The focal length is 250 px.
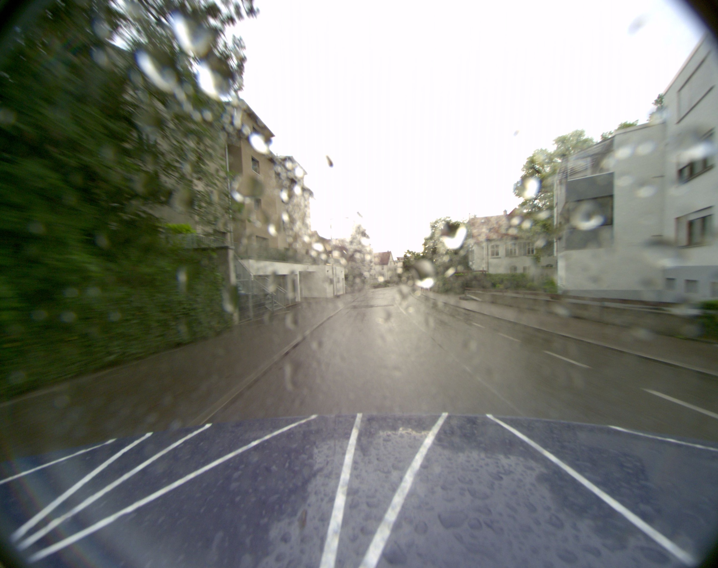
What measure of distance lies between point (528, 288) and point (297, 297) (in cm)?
2341

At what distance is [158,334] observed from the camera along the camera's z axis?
5427 millimetres

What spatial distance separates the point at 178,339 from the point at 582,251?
18989 mm

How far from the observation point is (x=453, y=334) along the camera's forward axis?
8003 millimetres

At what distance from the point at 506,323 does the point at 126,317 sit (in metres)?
11.3

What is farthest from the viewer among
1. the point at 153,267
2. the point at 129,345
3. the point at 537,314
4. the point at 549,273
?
the point at 549,273

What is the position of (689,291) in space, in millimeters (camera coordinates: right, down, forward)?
(13791, 200, 10567)

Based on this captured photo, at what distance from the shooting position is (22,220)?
345 cm

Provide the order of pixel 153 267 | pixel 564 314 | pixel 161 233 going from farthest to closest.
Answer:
pixel 564 314 > pixel 161 233 > pixel 153 267

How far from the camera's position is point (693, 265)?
33.4 feet

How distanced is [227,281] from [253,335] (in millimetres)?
2180

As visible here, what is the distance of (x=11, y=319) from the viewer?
3309mm

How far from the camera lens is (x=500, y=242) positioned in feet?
126

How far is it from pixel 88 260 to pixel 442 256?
181 feet

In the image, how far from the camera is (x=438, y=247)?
5344 cm

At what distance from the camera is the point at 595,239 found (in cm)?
1384

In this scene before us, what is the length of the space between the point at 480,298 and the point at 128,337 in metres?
17.6

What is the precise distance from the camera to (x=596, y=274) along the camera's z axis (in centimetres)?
1394

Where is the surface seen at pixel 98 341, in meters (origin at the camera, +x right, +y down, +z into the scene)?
(-4.47, 0.93, 4.30)

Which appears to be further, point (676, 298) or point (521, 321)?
point (676, 298)

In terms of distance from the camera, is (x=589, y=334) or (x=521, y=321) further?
(x=521, y=321)

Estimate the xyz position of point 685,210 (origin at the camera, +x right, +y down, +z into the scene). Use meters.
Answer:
(13.74, -3.20, 10.66)

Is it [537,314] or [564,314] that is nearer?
[564,314]
